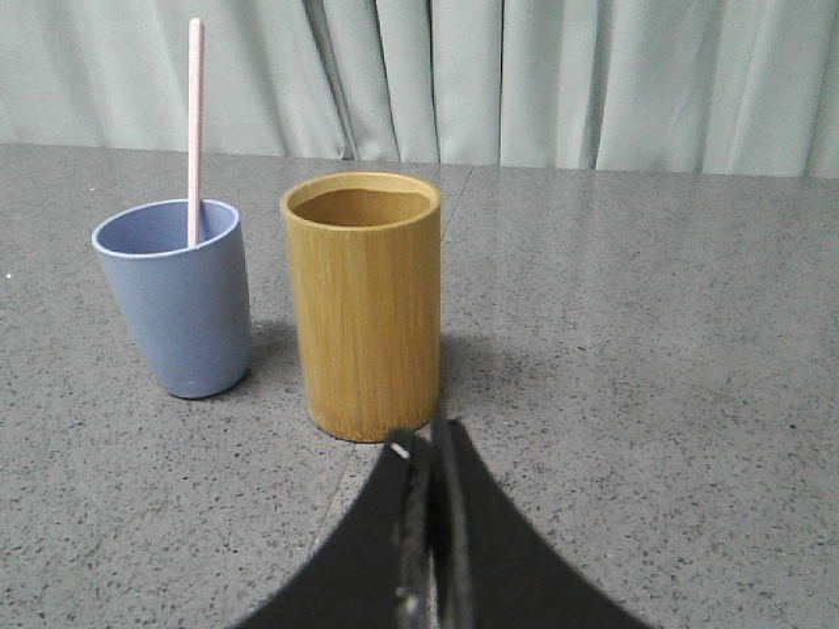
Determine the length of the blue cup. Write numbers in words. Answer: twelve centimetres
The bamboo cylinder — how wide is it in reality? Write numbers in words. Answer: eight centimetres
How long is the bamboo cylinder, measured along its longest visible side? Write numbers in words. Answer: fifteen centimetres
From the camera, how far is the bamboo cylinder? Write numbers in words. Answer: twenty-nine centimetres
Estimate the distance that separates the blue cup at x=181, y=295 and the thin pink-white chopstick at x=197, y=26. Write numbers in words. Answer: fifteen centimetres
